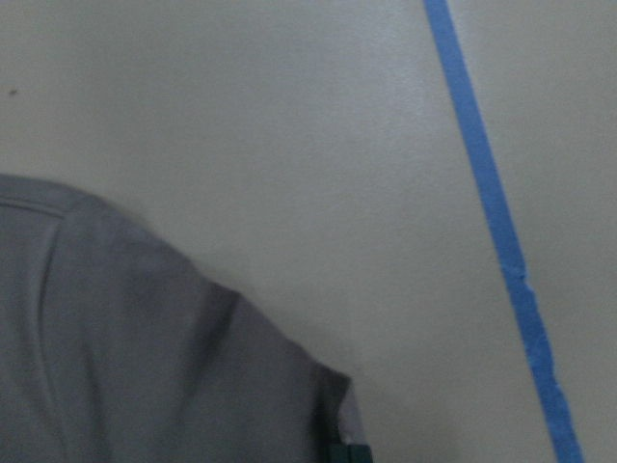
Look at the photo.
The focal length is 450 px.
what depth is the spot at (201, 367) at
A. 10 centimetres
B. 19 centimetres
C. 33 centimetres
B
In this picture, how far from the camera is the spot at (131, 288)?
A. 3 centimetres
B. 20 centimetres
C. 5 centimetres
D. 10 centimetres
B
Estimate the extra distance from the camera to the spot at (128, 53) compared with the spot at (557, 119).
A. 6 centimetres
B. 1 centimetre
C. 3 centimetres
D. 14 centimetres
C
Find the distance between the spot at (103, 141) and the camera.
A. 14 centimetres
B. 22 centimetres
B
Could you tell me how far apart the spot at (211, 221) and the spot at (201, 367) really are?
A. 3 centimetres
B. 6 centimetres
B
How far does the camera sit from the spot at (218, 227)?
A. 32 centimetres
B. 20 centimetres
B
